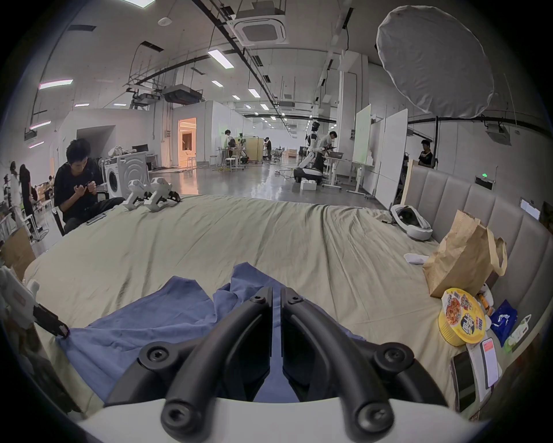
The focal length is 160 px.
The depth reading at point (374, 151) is 3.0 meters.
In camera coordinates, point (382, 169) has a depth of 2.6 meters.
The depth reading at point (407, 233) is 0.6 meters.
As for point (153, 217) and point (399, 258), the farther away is point (153, 217).
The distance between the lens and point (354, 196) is 3.2 meters.
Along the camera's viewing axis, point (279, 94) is 5.8 meters out.
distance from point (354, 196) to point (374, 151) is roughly 1.2 meters
